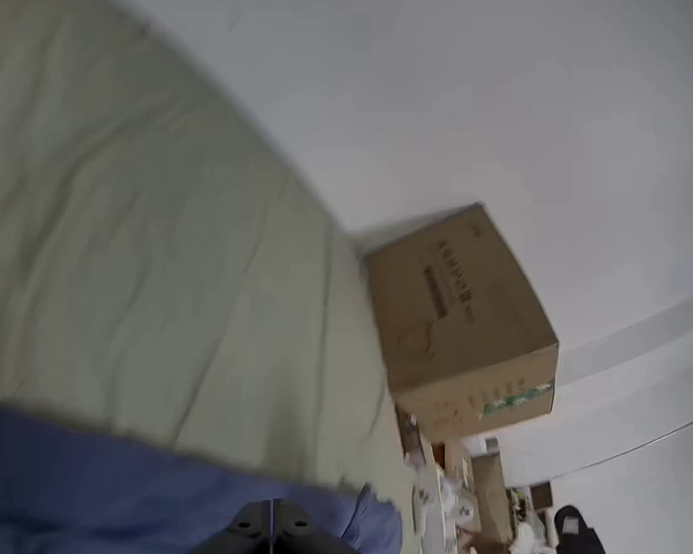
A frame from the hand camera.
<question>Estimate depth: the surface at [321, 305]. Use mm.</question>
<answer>The depth is 679 millimeters.</answer>
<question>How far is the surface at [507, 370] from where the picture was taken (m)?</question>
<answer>0.934 meters or so.</answer>
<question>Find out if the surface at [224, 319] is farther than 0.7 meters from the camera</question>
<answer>Nope</answer>
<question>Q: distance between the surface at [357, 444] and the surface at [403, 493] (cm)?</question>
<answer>That's roughly 31.9 centimeters.</answer>
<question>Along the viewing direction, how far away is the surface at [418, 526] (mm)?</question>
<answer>About 774 millimeters.</answer>
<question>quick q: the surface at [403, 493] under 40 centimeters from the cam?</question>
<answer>Nope</answer>
